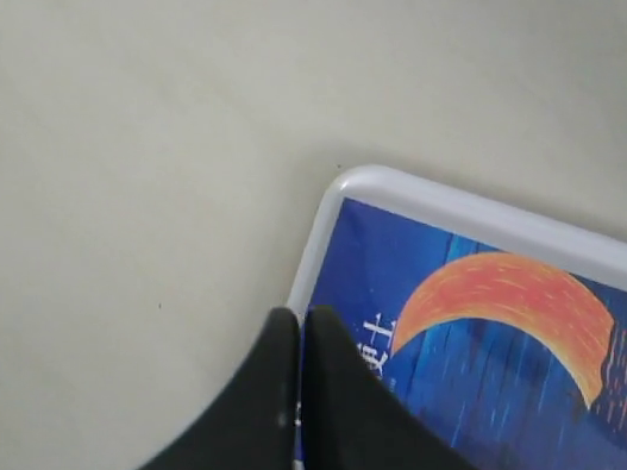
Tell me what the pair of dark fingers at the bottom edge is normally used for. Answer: They are normally used for grasping and holding objects.
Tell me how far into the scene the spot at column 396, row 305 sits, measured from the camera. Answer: Its depth is about 13.8 inches.
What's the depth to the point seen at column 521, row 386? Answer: I'd say 13.3 inches.
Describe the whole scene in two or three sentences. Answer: A flat item with a rounded white border lies on a plain cream-coloured surface, partly out of view at the right. Its face is blue with a large orange crescent shape and some white characters. Dark gripper fingers reach in from the bottom of the view.
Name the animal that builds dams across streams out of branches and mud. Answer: Beavers build dams out of branches and mud.
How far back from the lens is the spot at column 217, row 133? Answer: 15.0 inches or so.
